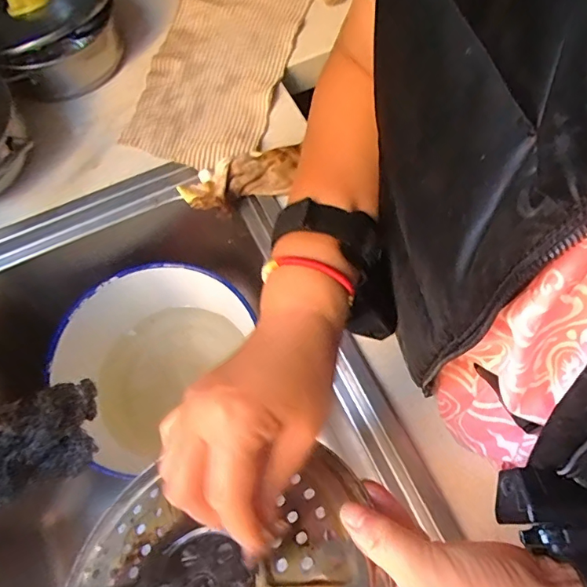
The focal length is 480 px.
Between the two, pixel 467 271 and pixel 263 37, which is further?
pixel 263 37

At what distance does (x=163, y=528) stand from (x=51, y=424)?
250mm

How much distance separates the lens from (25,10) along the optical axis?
587 mm

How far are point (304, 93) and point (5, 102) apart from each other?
36.1 centimetres

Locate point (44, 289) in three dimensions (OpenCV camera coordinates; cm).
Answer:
(-27.9, -0.3, 56.9)

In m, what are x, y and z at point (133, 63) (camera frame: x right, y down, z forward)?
(-0.201, -0.289, 0.642)

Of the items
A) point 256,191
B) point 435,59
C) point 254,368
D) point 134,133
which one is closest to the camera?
point 435,59

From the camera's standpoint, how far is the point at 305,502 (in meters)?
0.28

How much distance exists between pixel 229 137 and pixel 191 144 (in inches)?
1.76

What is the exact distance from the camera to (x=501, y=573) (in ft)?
0.70

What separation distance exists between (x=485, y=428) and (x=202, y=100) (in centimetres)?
49.7

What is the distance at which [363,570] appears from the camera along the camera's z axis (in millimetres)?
242

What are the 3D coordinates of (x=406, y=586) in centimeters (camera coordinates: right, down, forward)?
(5.4, 13.9, 22.1)

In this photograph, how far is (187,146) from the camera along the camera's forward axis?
0.57 metres

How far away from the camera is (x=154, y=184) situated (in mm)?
559

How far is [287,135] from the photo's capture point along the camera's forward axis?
58.4cm

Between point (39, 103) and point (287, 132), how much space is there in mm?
301

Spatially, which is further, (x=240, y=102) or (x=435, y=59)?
(x=240, y=102)

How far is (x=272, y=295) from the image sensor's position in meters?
0.29

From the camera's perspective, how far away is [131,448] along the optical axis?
1.985 feet

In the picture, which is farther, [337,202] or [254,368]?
[337,202]

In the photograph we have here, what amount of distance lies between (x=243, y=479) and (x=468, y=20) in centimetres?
21.6

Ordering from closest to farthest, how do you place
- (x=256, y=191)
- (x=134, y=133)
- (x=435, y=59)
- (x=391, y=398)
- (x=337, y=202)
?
(x=435, y=59)
(x=337, y=202)
(x=391, y=398)
(x=256, y=191)
(x=134, y=133)
